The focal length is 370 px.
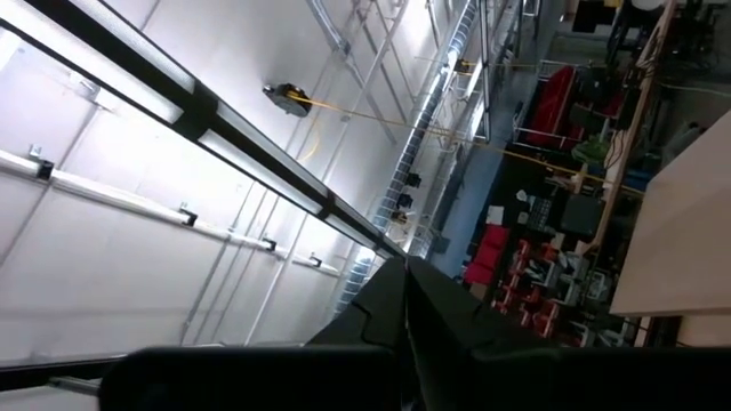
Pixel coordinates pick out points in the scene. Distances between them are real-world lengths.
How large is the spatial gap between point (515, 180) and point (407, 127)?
161.0 cm

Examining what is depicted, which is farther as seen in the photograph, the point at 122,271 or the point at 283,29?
the point at 283,29

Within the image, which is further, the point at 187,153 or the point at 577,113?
the point at 577,113

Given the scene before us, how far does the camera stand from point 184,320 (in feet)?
8.596

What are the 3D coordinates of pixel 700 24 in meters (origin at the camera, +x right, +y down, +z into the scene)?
(2.662, -1.460, 2.928)

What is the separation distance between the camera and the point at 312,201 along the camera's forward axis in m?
2.246

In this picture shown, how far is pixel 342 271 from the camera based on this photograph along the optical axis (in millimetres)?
4168

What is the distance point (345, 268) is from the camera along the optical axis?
4163mm

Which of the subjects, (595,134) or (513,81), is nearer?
(595,134)

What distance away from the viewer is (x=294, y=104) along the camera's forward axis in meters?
2.674

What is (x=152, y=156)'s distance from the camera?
2081 mm

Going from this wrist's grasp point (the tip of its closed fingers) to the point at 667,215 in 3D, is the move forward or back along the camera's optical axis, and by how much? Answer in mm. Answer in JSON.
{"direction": "forward", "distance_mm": 289}

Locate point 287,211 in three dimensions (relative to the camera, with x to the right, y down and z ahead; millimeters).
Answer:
(-696, 37, 3238)

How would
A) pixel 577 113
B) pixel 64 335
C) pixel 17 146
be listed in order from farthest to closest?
pixel 577 113, pixel 64 335, pixel 17 146

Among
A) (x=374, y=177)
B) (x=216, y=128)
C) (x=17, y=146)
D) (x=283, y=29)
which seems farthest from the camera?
(x=374, y=177)

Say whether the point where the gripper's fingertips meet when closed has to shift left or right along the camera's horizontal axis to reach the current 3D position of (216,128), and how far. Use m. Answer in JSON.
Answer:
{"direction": "left", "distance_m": 0.607}

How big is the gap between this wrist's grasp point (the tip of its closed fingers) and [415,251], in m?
4.709

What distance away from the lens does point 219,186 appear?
2.553m

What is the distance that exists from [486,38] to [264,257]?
381.4 centimetres

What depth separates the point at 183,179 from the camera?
228.9 cm

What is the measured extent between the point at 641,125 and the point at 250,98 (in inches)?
95.60

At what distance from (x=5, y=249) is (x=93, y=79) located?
1115 millimetres

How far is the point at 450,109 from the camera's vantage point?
4.874 m

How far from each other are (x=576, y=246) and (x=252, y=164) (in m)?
1.949

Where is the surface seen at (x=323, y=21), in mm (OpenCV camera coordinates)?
(-333, -1443, 2847)

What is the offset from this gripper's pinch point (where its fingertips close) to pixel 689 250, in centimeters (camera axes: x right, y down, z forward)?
(27.0, 1.9, 20.9)

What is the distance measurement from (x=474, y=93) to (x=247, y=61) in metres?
3.373
